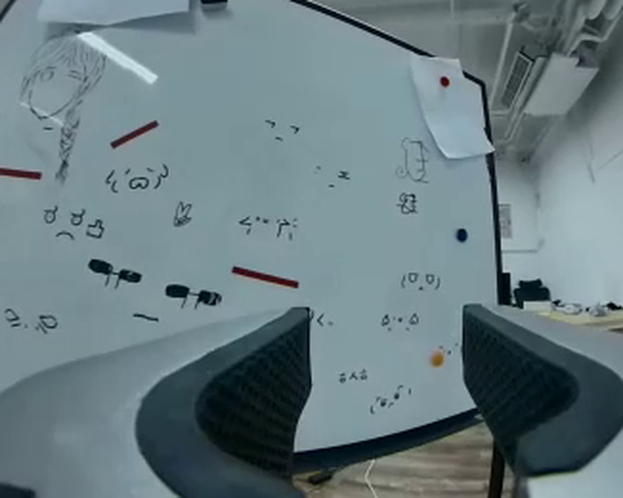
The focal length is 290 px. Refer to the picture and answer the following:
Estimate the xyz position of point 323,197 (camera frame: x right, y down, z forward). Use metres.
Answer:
(0.020, -0.089, 0.506)

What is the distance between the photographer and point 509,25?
1364mm

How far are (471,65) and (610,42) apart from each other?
1.528m

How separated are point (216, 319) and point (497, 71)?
2.935 meters

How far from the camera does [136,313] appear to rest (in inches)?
16.59

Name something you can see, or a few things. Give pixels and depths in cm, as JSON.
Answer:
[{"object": "orange magnet", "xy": [436, 355], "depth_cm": 55.6}, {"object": "blue magnet", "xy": [461, 237], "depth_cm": 59.1}]

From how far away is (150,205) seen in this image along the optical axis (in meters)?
0.429

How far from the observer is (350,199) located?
1.705 feet

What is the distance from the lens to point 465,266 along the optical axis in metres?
0.589

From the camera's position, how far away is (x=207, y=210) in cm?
45.3

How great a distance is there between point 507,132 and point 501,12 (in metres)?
2.170

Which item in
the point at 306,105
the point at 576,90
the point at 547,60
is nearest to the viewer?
the point at 306,105

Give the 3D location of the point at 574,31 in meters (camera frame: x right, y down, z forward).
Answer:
(1.899, -1.531, 1.137)

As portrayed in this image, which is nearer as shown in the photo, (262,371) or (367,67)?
(262,371)

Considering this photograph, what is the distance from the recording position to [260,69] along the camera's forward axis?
0.477 metres

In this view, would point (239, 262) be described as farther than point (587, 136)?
No

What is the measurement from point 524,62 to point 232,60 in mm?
2633

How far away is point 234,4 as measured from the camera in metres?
0.460
